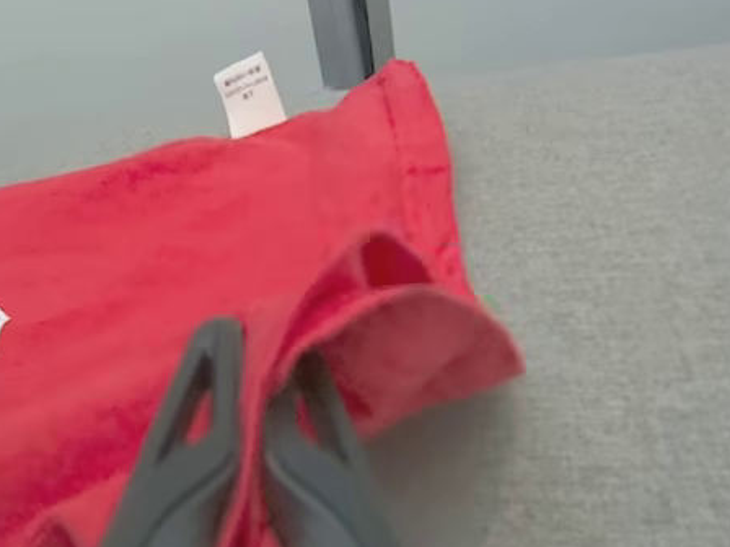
Note to self: check how much farther pixel (295,147) is from the camera than pixel (59,334). Measure in centimeters. 7 cm.
Note to self: check how much farther pixel (672,129) is from the camera than pixel (320,210). Measure in centimeters. 4 cm.
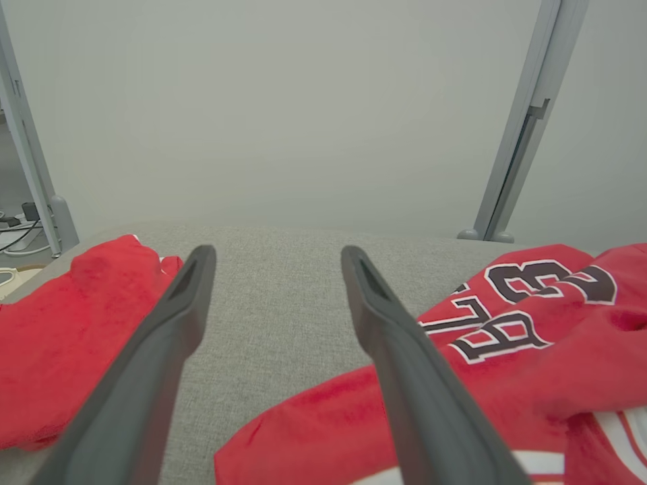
Note to self: check how much farther pixel (179,238) is from the camera than pixel (189,418). Measure in centimeters. 20 cm.
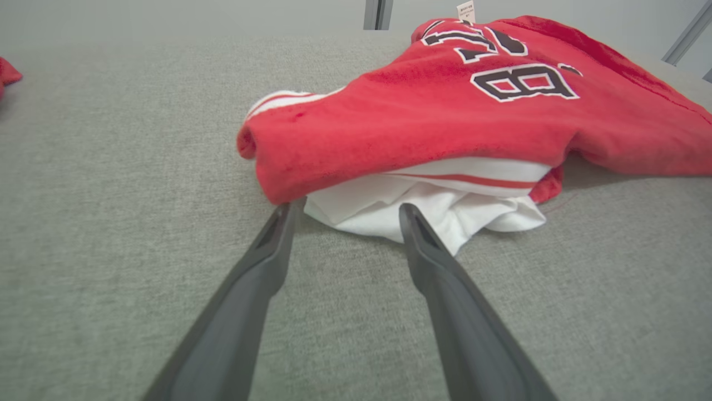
Note to self: check how much farther pixel (242,62) is from the camera than pixel (553,111). Measure in centimeters. 9 cm.
